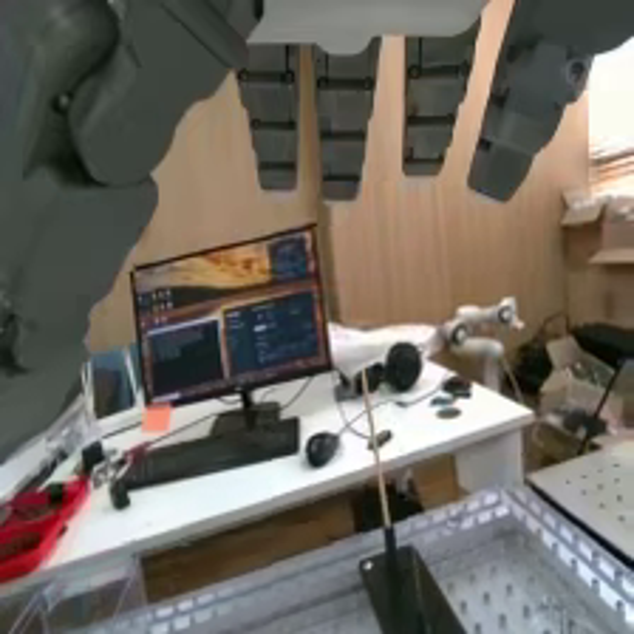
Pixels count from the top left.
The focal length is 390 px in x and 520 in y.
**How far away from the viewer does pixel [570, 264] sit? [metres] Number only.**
3.088

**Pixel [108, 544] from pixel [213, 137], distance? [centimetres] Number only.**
235.6

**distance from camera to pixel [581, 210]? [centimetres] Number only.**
289.5

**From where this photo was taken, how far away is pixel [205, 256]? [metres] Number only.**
1.121

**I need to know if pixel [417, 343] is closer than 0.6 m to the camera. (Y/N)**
N.

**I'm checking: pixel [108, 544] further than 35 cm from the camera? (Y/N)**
Y.

